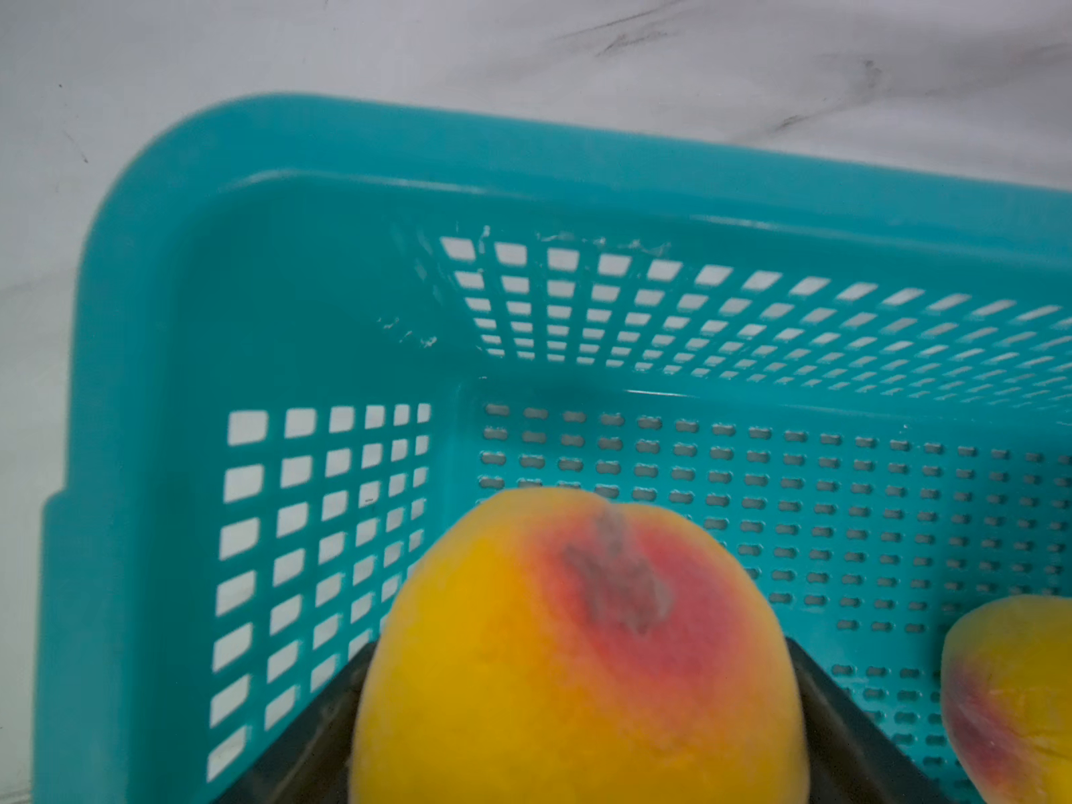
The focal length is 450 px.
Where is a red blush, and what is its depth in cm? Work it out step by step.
Pixel: (681, 617)
Edge pixels: (540, 547), (732, 657)
Size in the image = √((732 − 540)² + (657 − 547)²) = 221 px
Actual size ≈ 3.2 cm
Distance from the camera = focal length × actual size ÷ size in the image = 450 × 3.2 ÷ 221 = 6.5 cm
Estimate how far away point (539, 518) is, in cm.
7.4
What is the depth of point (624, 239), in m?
0.08
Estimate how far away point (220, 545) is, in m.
0.09
